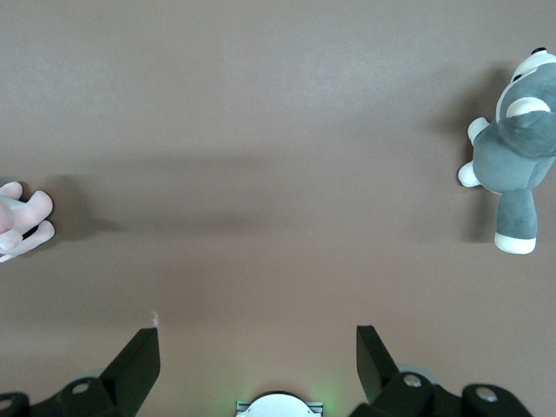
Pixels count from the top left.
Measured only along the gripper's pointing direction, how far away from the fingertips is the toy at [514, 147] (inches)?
About 11.4 in along the axis.

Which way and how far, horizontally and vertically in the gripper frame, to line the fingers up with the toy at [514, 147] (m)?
You'd move 0.325 m to the right and 0.110 m up.

